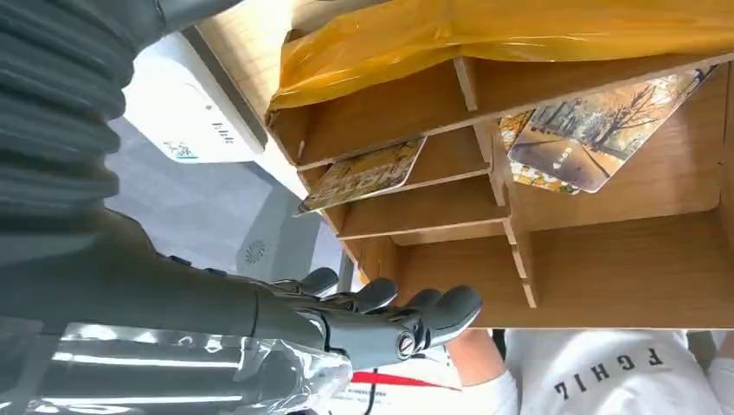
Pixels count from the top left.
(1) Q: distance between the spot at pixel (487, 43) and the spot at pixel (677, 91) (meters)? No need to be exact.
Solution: 0.09m
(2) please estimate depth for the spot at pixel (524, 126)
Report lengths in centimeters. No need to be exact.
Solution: 19cm
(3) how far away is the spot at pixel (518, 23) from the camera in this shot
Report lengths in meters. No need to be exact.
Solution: 0.13m
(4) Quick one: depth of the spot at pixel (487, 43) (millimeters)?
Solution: 135mm
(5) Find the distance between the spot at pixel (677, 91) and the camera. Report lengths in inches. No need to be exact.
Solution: 6in
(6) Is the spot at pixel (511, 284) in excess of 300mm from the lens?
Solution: No
